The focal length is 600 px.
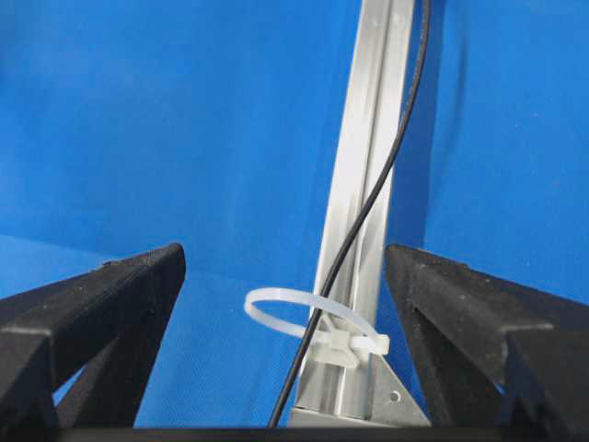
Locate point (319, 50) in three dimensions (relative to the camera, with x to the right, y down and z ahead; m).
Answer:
(0.017, -0.108, 0.359)

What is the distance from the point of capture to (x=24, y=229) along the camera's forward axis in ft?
1.011

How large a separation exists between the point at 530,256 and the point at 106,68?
0.260 meters

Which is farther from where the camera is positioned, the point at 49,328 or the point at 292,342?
the point at 292,342

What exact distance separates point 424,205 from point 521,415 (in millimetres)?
241

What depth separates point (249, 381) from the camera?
275mm

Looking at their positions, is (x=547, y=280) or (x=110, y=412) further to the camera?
(x=547, y=280)

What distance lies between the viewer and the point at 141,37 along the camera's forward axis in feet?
1.193

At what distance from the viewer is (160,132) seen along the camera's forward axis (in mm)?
334

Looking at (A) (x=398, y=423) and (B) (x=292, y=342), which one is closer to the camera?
(A) (x=398, y=423)

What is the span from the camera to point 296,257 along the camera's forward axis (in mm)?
301

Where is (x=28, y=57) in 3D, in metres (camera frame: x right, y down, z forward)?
(-0.157, -0.103, 0.358)

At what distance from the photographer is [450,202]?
314mm

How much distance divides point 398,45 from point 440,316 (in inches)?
9.68

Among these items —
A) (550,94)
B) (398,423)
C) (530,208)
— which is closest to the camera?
(398,423)

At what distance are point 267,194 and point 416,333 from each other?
191 millimetres

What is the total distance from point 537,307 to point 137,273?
7.3 centimetres

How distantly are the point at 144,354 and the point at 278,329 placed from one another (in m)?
0.122

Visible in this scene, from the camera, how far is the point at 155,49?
0.360m

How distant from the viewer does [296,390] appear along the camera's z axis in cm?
27.1

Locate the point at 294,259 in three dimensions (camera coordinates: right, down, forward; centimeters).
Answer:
(0.2, 1.5, 30.1)

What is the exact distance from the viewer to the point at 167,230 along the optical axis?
1.009 ft

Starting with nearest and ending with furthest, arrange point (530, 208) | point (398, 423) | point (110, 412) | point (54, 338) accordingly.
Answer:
point (54, 338)
point (110, 412)
point (398, 423)
point (530, 208)
